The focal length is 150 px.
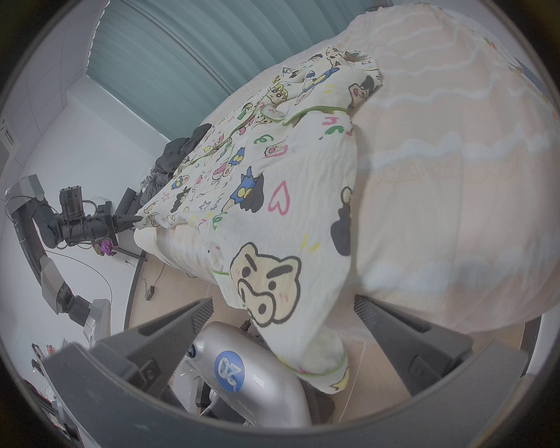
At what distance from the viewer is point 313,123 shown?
9.1cm

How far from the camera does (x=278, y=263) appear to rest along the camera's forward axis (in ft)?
0.264

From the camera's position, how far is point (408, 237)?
60 millimetres

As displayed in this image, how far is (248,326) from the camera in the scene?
456 millimetres

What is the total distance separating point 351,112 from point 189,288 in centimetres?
119.3

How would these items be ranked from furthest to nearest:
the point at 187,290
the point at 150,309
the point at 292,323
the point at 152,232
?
the point at 150,309
the point at 187,290
the point at 152,232
the point at 292,323

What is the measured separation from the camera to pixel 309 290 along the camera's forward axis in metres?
0.067

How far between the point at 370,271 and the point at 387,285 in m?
0.012

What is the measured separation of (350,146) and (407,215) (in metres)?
0.050

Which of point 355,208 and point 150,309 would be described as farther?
point 150,309

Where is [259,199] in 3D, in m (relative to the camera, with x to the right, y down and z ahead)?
(-0.015, -0.018, 0.112)

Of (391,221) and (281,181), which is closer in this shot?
(391,221)

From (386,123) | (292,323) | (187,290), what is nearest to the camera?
(292,323)

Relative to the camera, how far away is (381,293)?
6.6 cm

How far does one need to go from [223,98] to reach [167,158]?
1.502 meters

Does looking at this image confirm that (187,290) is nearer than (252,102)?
No

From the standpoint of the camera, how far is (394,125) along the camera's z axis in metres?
0.085

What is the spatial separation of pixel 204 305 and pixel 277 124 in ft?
0.645

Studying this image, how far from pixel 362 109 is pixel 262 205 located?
0.414 ft

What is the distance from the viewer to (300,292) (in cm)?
6.8

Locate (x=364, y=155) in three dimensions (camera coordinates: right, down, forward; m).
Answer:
(0.060, -0.048, 0.092)

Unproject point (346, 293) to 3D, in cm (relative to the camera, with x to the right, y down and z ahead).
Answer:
(4.0, 4.1, 8.0)

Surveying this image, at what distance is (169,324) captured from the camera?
49 millimetres
